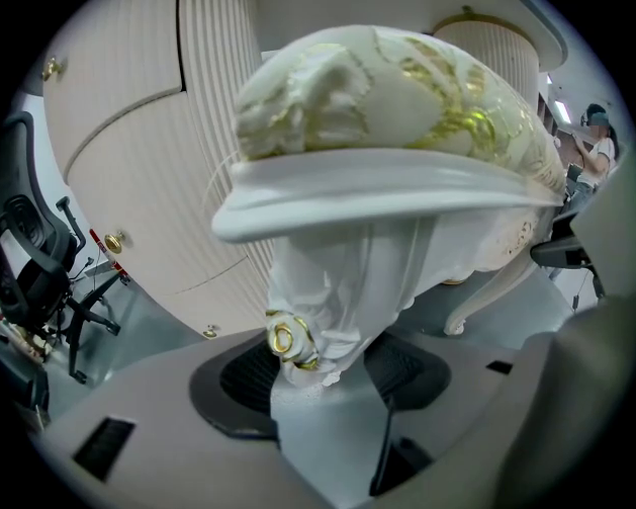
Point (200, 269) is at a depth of 19.3 cm.
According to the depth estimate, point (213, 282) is 21.6 cm from the camera.
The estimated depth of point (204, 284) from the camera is 21.0 cm.
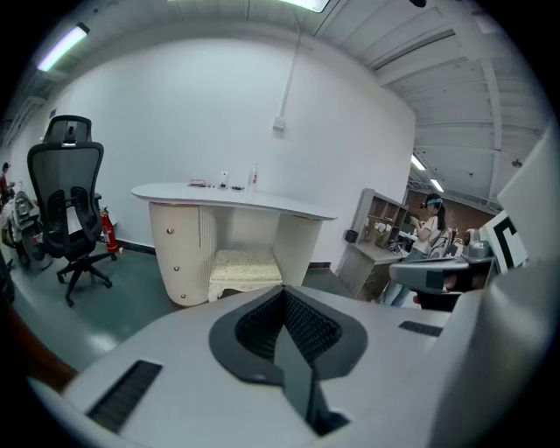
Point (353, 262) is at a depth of 133.7 cm.
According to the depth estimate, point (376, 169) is 124.4 cm from the camera.
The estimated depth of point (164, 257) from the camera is 56.2 cm.
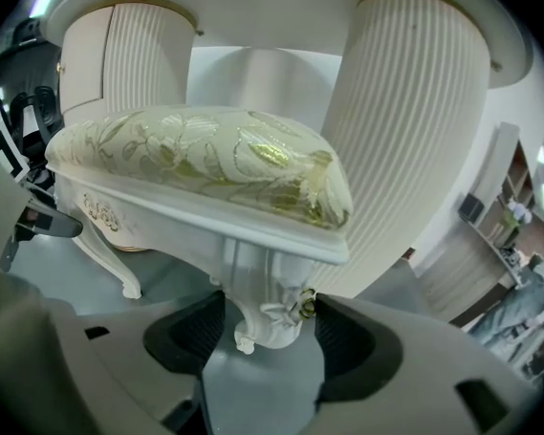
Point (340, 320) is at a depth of 6.0 cm.
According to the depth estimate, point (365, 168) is 19.5 cm from the camera.
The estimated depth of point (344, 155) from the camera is 21.6 cm.
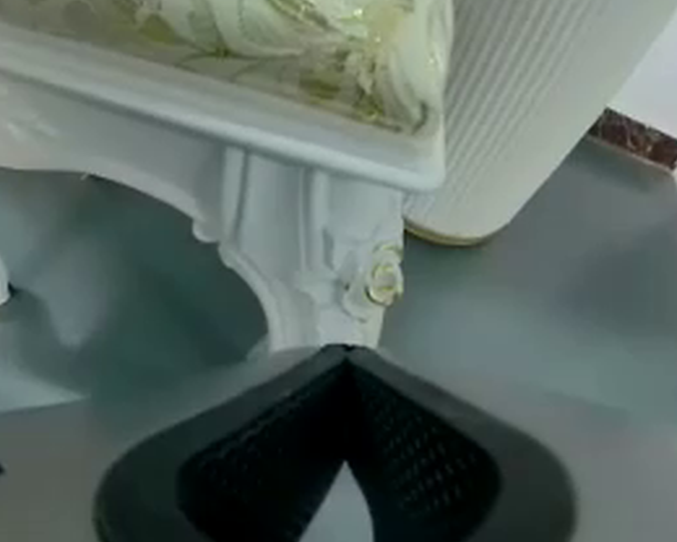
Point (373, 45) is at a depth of 8.2 cm.
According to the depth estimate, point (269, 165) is 10.3 cm from the camera.
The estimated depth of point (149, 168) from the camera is 11.3 cm.
